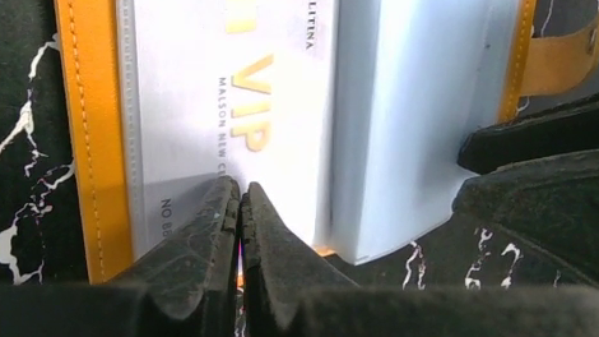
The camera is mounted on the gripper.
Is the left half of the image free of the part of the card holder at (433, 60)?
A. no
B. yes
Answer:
B
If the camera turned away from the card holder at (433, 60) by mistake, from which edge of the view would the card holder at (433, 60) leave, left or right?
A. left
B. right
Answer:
B
